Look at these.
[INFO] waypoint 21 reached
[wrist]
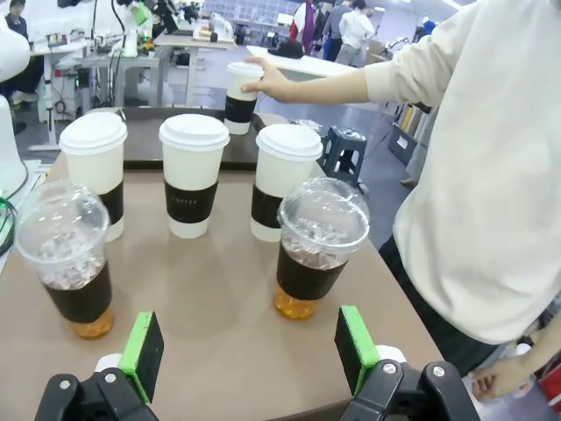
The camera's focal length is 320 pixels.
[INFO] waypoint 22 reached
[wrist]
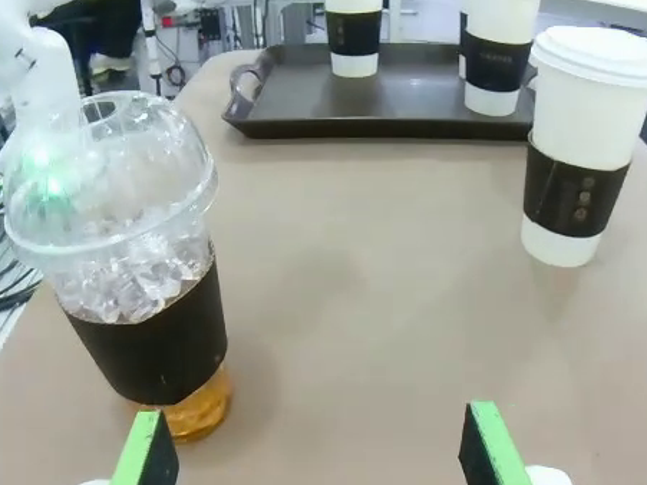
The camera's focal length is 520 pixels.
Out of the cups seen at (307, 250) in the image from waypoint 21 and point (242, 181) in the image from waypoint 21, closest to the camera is the cups seen at (307, 250) in the image from waypoint 21.
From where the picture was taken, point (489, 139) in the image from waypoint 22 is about 531 millimeters away.
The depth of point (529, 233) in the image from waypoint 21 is 343 millimeters.
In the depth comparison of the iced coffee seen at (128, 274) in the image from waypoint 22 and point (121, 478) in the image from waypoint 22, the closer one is point (121, 478) in the image from waypoint 22.
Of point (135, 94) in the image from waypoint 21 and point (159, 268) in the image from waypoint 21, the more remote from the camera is point (135, 94) in the image from waypoint 21.
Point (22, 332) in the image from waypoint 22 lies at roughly 335 millimeters from the camera.
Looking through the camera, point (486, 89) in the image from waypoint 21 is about 367 millimeters away.
